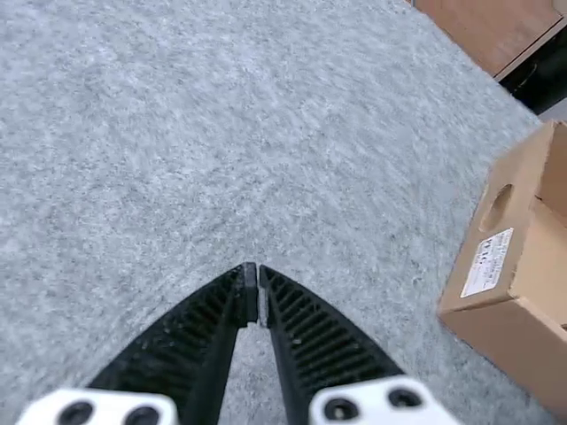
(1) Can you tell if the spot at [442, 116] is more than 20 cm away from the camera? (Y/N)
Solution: Y
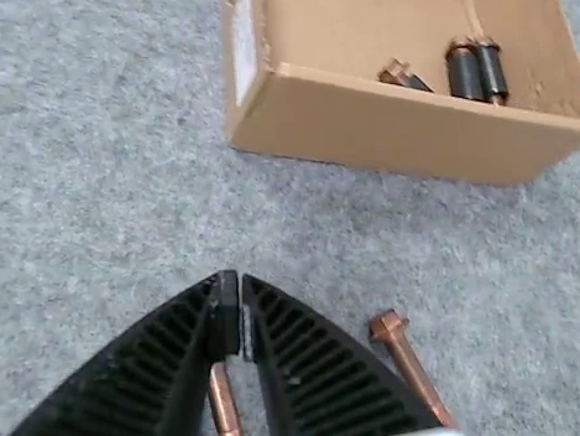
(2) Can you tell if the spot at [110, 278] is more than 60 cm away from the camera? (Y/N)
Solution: N
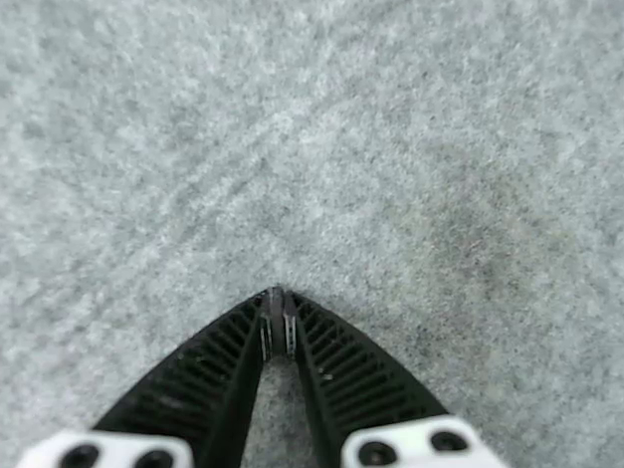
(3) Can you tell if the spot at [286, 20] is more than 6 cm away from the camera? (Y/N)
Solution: Y
